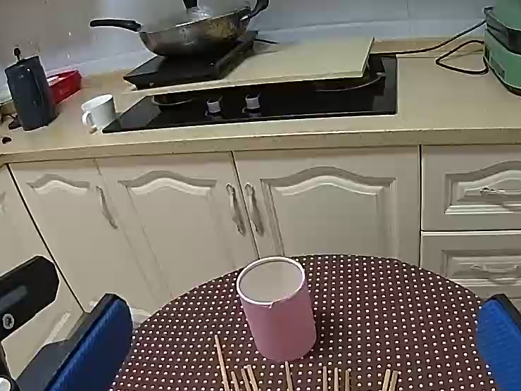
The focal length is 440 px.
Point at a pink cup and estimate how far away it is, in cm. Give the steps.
Location: (271, 285)
Edges: (246, 317), (310, 301)
Apparent size = sqrt((310 - 246)^2 + (317 - 301)^2) = 66 px
Physical size ≈ 7.5 cm
Depth = focal length * physical size / apparent size = 440 * 7.5 / 66 = 50.0 cm
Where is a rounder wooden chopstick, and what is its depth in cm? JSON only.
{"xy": [217, 336], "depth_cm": 55.2}
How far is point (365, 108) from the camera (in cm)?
92.3
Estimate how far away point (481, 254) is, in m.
0.947
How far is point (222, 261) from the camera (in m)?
1.131
